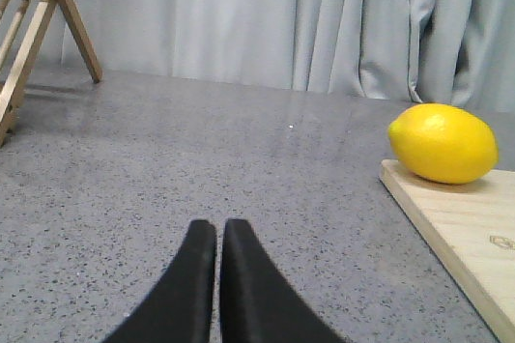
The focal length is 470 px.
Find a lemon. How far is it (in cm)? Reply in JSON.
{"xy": [443, 142], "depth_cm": 37.3}
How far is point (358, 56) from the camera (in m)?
0.755
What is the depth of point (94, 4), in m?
0.736
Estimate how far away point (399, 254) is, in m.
0.325
